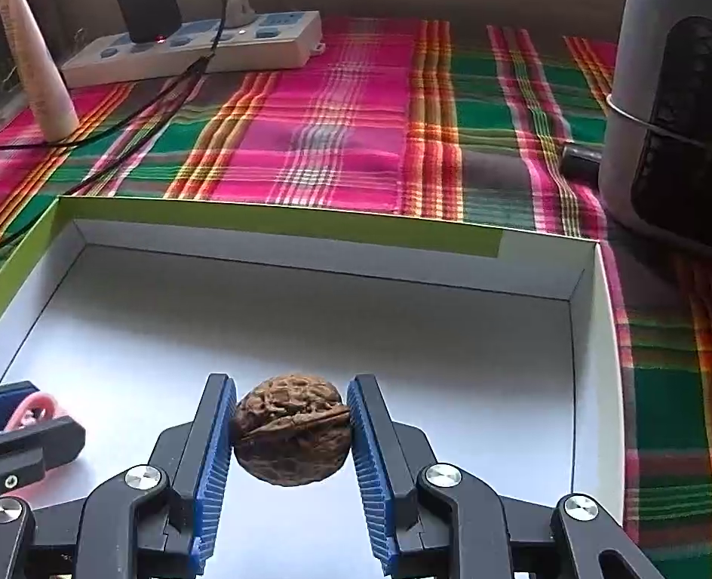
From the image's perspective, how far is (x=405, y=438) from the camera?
0.09 metres

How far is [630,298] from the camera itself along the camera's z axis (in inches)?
7.14

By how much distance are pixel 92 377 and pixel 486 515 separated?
0.16 metres

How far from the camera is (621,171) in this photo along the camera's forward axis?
0.598 ft

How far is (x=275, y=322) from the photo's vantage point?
18.1 cm

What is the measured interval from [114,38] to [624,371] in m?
0.51

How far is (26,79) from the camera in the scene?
0.26 metres

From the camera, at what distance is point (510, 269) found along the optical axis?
172 millimetres

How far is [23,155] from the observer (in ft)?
0.97

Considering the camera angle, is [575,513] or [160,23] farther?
[160,23]

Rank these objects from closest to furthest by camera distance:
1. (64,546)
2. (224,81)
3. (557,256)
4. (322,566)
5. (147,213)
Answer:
(64,546)
(322,566)
(557,256)
(147,213)
(224,81)

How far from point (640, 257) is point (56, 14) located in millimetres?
657

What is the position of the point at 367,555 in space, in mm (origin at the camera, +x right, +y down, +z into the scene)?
(6, 82, 127)

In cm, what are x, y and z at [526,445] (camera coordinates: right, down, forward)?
(6.0, 5.3, 14.5)

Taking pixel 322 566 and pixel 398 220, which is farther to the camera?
pixel 398 220

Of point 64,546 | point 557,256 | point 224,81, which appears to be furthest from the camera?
point 224,81

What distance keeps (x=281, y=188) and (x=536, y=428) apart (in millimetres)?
167

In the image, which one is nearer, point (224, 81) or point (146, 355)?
point (146, 355)

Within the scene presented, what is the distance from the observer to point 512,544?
6.8cm

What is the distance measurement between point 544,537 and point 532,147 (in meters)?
0.23

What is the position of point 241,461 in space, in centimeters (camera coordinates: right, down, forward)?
(-2.8, 4.4, 11.1)

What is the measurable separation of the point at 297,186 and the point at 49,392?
0.517ft

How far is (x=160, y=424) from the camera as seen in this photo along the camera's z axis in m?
0.15
